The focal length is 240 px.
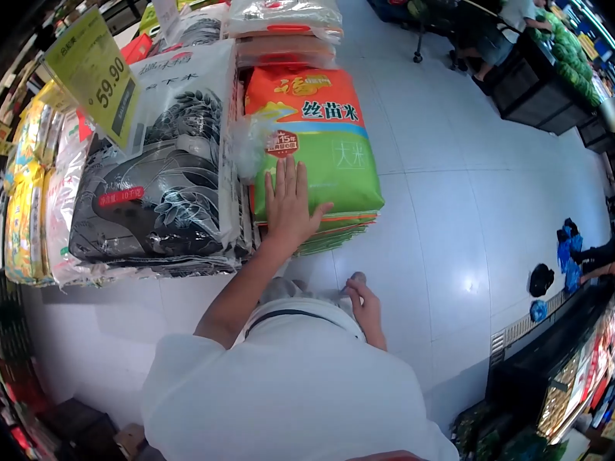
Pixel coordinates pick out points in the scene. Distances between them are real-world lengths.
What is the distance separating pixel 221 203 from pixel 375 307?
408mm

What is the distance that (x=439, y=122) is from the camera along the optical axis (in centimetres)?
165.7

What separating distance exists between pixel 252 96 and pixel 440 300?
5.584 feet

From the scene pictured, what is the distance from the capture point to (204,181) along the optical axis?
28.4cm

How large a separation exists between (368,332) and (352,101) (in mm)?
554

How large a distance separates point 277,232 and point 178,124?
256mm

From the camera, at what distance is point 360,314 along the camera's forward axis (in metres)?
0.510

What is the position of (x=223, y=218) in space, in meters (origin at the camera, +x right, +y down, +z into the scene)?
(-0.109, -0.016, 0.297)

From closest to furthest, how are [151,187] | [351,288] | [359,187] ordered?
[151,187] < [359,187] < [351,288]

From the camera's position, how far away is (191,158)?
0.285 meters

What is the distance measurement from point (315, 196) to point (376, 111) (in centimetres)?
163.6

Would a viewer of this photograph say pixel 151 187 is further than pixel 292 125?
No

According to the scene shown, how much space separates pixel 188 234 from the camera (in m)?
0.270

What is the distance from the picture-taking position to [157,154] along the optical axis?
0.889 ft

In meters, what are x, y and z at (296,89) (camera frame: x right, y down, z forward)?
(-0.027, -0.333, 0.488)

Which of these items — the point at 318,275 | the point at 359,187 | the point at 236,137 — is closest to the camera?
the point at 236,137

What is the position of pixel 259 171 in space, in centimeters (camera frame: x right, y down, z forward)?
(-9.5, -11.6, 44.9)

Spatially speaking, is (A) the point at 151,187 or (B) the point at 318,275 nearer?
(A) the point at 151,187

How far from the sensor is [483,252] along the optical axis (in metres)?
1.533

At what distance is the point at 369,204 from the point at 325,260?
102.6 centimetres

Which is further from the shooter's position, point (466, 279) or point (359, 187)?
point (466, 279)

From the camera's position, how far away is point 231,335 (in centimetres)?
37.6

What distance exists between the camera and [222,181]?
0.304 m
